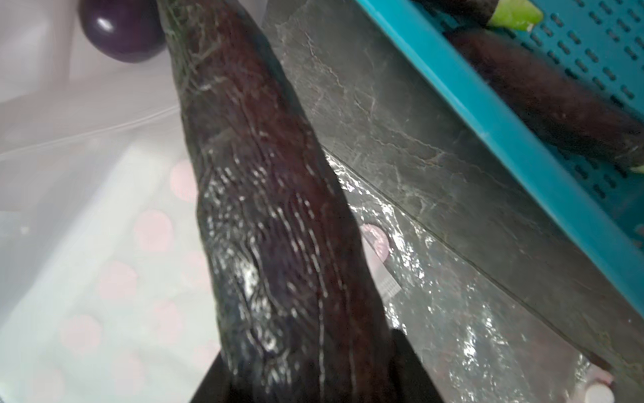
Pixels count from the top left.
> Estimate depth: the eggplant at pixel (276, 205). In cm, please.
Close to 7 cm.
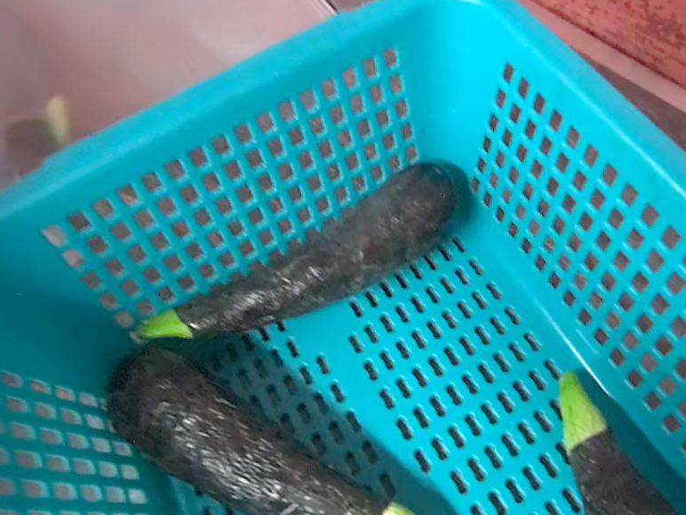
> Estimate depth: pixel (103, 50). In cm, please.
Close to 42 cm.
